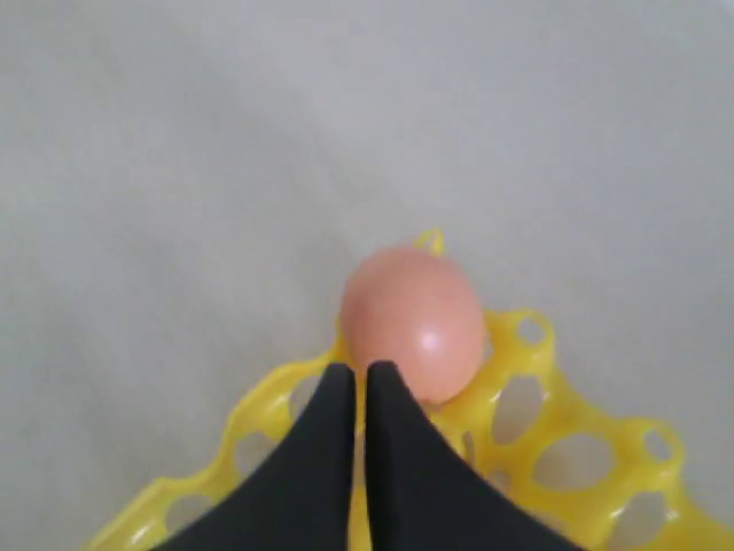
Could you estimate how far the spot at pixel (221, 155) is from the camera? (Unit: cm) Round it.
28 centimeters.
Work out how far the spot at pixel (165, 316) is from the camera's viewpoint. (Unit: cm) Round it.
24 centimeters.
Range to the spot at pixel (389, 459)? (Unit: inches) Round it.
3 inches.
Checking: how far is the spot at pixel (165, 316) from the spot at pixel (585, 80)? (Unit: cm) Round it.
26 centimeters.
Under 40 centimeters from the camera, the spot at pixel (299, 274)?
Yes.
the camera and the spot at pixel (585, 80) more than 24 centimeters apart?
Yes.
